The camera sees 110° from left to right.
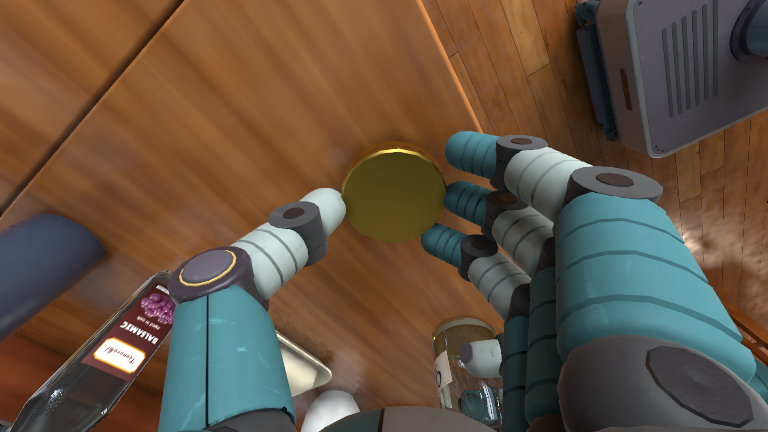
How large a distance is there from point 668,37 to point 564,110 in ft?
1.208

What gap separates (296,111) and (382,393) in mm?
434

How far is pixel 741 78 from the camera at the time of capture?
0.758 metres

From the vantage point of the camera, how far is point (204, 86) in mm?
188

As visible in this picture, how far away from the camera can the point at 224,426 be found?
0.236 feet

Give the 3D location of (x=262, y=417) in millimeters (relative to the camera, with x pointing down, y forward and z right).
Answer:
(57, 77, -35)

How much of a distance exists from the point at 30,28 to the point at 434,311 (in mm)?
396

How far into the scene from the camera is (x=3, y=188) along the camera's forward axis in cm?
23.2

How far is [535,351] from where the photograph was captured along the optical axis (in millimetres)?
94

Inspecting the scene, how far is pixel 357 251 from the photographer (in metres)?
0.270

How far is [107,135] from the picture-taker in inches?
8.15

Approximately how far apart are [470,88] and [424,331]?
97.4cm

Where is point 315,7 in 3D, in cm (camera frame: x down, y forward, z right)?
(-12.7, 16.4, -4.2)

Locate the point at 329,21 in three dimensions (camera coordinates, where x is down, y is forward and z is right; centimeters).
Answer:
(-12.2, 16.8, -3.4)

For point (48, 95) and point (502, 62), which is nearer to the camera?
point (48, 95)

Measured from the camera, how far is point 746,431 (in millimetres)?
37

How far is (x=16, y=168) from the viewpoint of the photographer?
0.222 metres

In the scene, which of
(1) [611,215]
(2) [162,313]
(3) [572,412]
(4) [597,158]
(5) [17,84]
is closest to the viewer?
(3) [572,412]

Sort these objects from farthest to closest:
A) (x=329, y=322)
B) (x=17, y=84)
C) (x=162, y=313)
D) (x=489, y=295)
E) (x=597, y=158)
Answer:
(x=597, y=158) > (x=329, y=322) > (x=162, y=313) > (x=17, y=84) > (x=489, y=295)

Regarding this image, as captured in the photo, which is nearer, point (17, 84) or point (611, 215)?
point (611, 215)

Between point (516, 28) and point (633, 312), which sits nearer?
point (633, 312)

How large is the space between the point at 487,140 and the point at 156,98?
0.754 ft

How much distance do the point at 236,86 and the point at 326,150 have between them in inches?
2.91
